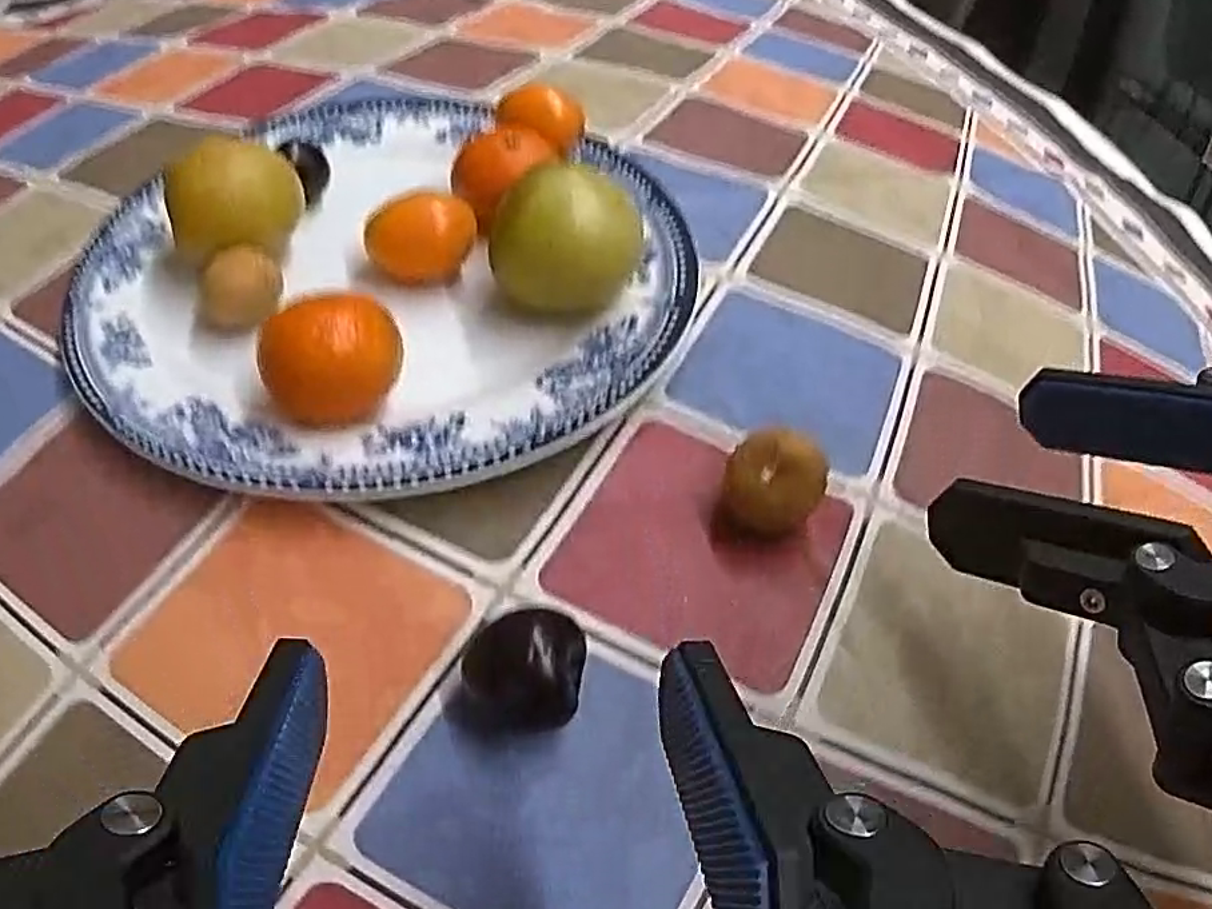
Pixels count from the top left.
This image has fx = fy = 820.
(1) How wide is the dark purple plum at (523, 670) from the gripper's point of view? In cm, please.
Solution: The estimated width of the dark purple plum at (523, 670) is 2.6 cm.
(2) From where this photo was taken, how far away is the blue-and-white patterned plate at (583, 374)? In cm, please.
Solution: In this image, the depth of the blue-and-white patterned plate at (583, 374) is roughly 23.2 cm.
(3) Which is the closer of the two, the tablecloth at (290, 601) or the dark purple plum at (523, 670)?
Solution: Depth-wise, of the tablecloth at (290, 601) and the dark purple plum at (523, 670), the nearer is the dark purple plum.
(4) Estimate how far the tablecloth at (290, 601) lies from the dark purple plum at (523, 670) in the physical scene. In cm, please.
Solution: Measured point to point, the dark purple plum at (523, 670) and the tablecloth at (290, 601) are 6.6 cm apart.
